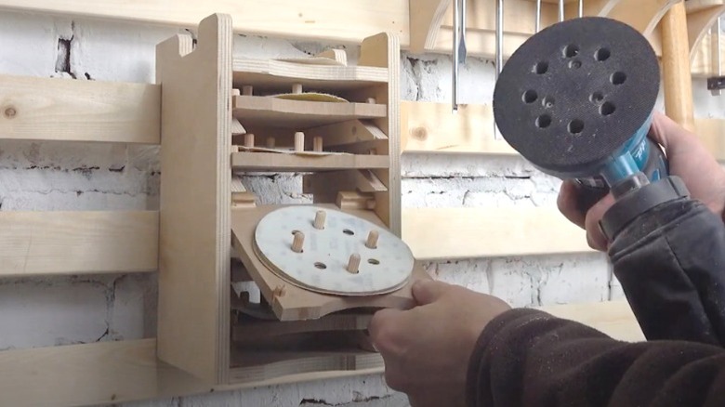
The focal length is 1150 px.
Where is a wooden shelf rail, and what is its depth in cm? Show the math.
Location: (304, 162)
Edges: (231, 162), (388, 162)
Size in pixels = 388 − 231 = 157 px
Physical size ≈ 13.0 cm
Depth = focal length × physical size / size in pixels = 1150 × 13.0 / 157 = 95.2 cm
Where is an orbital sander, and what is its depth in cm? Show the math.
Location: (588, 113)
Edges: (542, 30), (644, 212)
Size in pixels = √((644 − 542)² + (212 − 30)²) = 209 px
Physical size ≈ 14.5 cm
Depth = focal length × physical size / size in pixels = 1150 × 14.5 / 209 = 79.8 cm
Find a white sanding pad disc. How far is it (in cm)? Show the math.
Location: (333, 252)
Edges: (255, 233), (411, 270)
Size in pixels = √((411 − 255)² + (270 − 233)²) = 160 px
Physical size ≈ 12.8 cm
Depth = focal length × physical size / size in pixels = 1150 × 12.8 / 160 = 92.0 cm
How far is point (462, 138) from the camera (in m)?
1.254
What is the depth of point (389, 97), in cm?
100.9
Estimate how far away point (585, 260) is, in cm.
137.4
